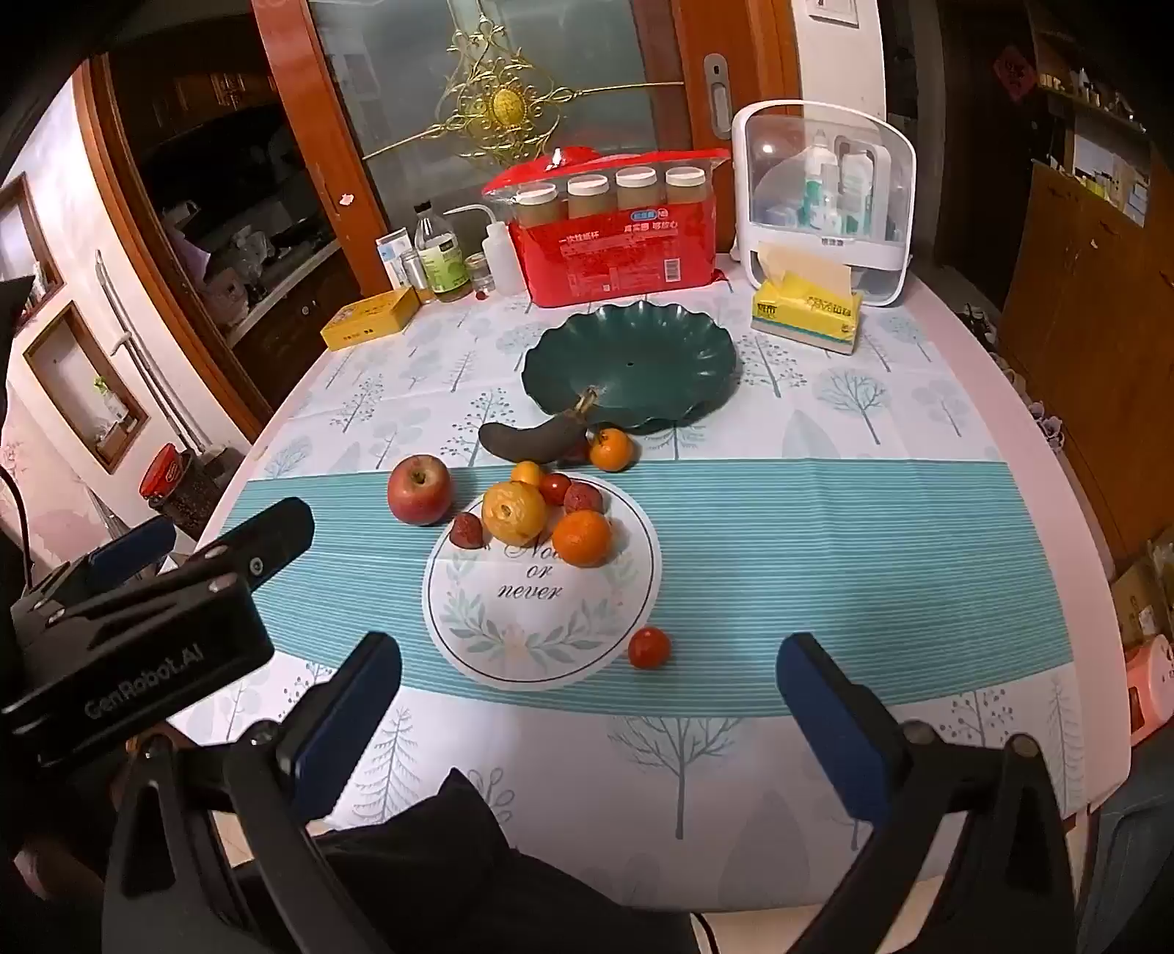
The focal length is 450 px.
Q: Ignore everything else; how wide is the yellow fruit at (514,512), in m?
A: About 0.055 metres.
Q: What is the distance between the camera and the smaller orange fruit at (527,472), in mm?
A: About 399 millimetres.
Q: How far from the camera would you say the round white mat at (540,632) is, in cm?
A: About 33.3 centimetres.
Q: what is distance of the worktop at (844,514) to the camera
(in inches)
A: About 13.6 inches.
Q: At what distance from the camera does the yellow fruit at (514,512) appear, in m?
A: About 0.354 metres.
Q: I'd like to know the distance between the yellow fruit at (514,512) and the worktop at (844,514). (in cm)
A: About 28.1 centimetres.
